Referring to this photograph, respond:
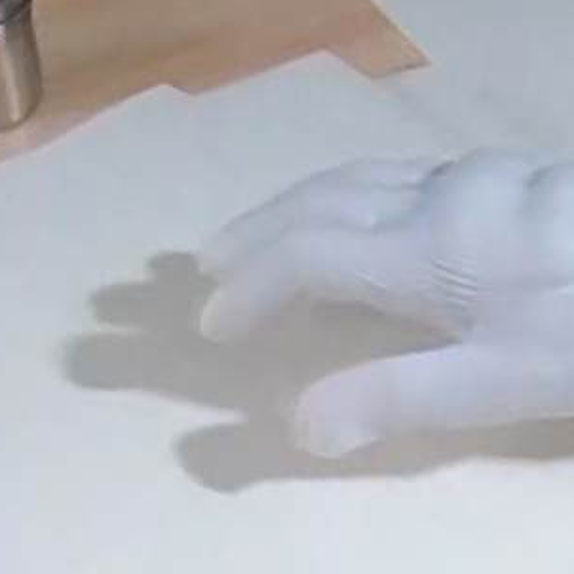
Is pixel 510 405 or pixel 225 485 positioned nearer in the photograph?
pixel 510 405

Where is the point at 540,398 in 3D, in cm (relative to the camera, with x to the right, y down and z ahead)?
(7.3, 3.2, 38.4)

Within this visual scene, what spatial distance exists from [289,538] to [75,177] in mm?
196

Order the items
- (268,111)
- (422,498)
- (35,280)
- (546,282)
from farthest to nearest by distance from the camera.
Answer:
(268,111), (35,280), (422,498), (546,282)

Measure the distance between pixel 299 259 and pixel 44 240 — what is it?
0.479 ft

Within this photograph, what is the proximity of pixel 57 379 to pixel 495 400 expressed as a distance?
0.529 feet

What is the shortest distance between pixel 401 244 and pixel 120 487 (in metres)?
0.12

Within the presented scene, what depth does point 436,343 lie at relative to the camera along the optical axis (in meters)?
0.40

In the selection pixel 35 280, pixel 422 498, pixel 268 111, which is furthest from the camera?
pixel 268 111

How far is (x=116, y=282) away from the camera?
49.3 centimetres

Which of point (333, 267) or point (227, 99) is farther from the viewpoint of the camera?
point (227, 99)

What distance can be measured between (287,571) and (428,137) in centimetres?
24.1

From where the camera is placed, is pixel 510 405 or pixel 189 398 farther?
pixel 189 398

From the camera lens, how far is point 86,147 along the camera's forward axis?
0.55 metres

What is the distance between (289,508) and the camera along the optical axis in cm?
42.1

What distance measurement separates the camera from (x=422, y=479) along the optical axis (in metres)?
0.42

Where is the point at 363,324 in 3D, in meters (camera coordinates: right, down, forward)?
(0.024, 0.011, 0.402)

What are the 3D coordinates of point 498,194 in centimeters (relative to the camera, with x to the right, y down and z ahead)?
(6.5, -2.8, 39.6)

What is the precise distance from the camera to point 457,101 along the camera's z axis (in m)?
0.60

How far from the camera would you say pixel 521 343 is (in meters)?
0.38

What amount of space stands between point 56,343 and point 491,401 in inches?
6.59

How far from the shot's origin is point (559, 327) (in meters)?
0.38

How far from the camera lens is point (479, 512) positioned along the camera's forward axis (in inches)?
16.48
